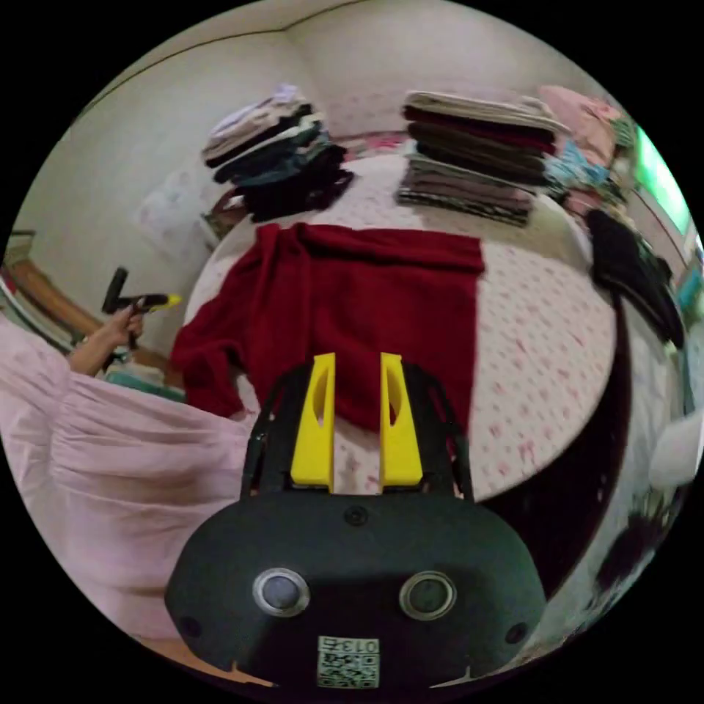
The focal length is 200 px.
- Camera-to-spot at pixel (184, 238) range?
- 128.4 cm, roughly.
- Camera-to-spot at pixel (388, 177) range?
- 56.3 cm, roughly.
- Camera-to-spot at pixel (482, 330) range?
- 27.3 cm, roughly.
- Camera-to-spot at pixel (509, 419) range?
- 21.5 cm, roughly.
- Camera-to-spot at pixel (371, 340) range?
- 30.0 cm, roughly.
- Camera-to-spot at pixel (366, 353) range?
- 29.2 cm, roughly.
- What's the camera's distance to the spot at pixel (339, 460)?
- The spot at pixel (339, 460) sits about 25.6 cm away.
